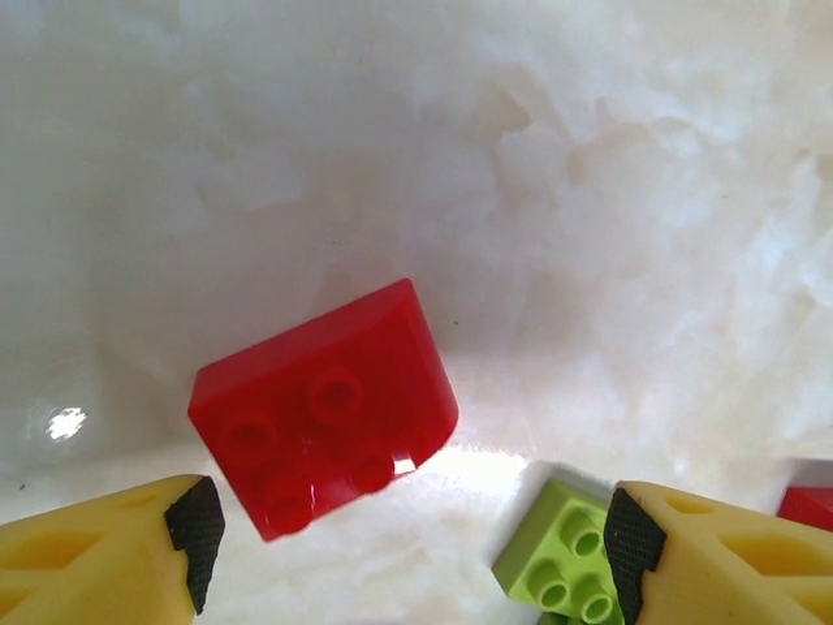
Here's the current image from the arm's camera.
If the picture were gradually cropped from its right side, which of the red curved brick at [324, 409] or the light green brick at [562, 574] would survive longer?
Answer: The red curved brick
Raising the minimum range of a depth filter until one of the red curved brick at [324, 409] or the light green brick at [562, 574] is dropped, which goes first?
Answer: The red curved brick
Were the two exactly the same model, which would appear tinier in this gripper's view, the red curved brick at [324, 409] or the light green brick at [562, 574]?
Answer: The light green brick
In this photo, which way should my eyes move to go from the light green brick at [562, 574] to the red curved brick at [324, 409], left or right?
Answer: Left
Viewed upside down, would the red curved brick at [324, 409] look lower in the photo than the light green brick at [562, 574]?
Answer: Yes
